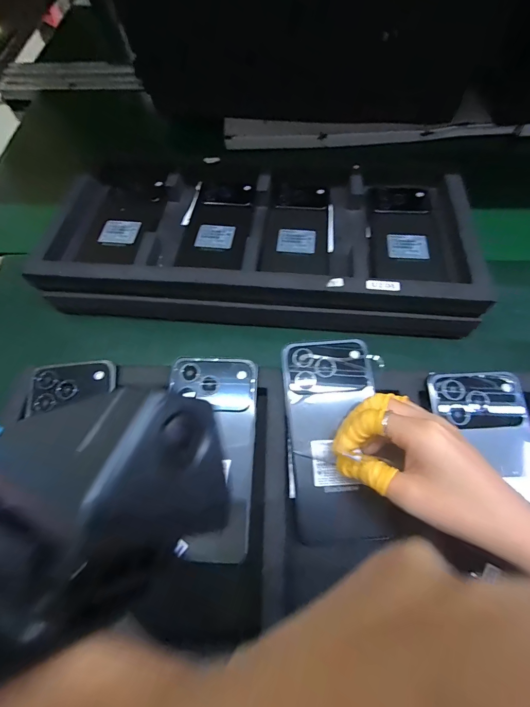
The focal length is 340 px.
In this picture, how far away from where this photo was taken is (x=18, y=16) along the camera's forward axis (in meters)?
0.722

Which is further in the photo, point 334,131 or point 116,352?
point 334,131

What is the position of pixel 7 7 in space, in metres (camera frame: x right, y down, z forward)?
(-0.534, -0.717, 0.695)

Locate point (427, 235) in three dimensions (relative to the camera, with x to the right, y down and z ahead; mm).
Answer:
(185, -134, 381)

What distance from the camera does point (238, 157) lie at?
442mm

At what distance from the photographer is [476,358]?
0.363m

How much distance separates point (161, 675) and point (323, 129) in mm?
664

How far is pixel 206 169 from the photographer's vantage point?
444 millimetres

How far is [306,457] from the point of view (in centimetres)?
27.5

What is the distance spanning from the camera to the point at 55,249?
38.2 centimetres

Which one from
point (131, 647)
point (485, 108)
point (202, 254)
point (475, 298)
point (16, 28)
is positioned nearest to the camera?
point (131, 647)

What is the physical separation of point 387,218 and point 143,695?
446 mm

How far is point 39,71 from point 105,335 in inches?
26.54

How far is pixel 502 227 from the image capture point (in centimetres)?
45.5

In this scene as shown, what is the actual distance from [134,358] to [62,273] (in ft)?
0.406

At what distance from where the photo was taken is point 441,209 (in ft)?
1.317

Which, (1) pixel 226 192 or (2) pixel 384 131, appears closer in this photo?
(1) pixel 226 192

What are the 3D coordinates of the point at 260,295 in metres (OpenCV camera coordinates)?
(-0.006, -0.066, 0.382)

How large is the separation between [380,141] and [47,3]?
899 millimetres

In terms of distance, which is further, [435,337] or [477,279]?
[435,337]

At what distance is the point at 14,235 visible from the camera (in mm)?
574

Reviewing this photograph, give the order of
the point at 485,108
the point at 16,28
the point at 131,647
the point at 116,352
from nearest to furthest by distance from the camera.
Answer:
the point at 131,647, the point at 116,352, the point at 485,108, the point at 16,28

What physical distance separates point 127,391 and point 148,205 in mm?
249
